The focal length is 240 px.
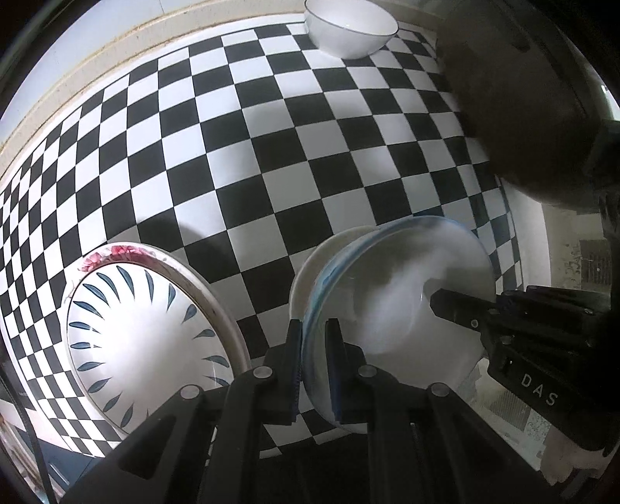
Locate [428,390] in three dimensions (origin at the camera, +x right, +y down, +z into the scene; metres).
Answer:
(0.041, 0.043, 0.065)

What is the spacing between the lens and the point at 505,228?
234 millimetres

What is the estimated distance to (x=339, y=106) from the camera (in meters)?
0.190

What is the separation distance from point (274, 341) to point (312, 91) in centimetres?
23.5

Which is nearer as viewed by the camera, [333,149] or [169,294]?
[169,294]

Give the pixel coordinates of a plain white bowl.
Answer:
(348,30)

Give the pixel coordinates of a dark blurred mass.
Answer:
(522, 97)

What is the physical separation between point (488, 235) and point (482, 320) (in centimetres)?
17.7

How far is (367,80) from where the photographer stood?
19.3 centimetres

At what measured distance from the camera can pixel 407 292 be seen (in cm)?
15.3

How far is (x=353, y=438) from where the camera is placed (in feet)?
0.677

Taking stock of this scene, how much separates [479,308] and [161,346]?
0.242 metres

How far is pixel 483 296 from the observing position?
0.131 metres

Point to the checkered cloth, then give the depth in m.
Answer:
[271, 154], 0.182 m

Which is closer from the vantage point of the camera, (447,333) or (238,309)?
(447,333)

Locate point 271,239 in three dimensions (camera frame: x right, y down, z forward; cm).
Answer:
(-3.1, -2.0, 18.6)

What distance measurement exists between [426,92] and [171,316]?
1.169 ft

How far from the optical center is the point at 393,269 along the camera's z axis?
14.9cm

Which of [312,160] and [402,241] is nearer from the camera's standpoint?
[402,241]

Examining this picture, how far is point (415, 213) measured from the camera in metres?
0.207
